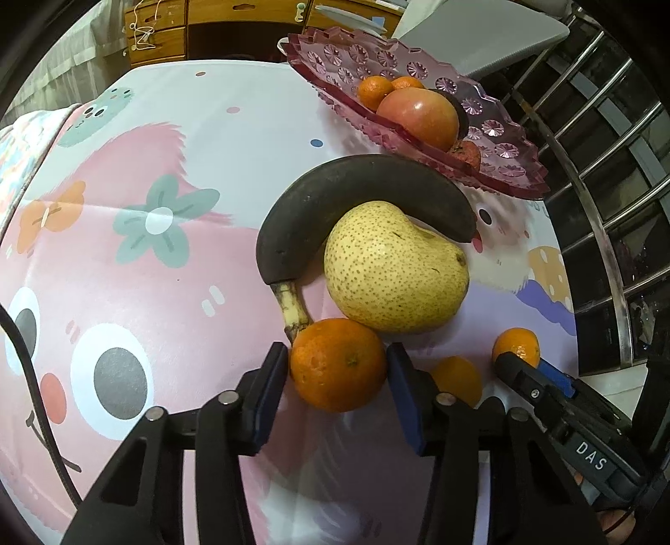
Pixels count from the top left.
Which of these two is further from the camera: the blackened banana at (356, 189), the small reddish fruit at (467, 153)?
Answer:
the small reddish fruit
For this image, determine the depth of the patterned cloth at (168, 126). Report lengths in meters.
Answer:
0.164m
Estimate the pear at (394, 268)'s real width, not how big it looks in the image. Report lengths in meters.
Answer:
0.069m
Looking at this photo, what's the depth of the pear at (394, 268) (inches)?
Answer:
3.9in
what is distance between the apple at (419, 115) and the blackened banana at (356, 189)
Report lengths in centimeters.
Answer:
9.4cm
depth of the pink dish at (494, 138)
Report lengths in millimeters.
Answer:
224mm
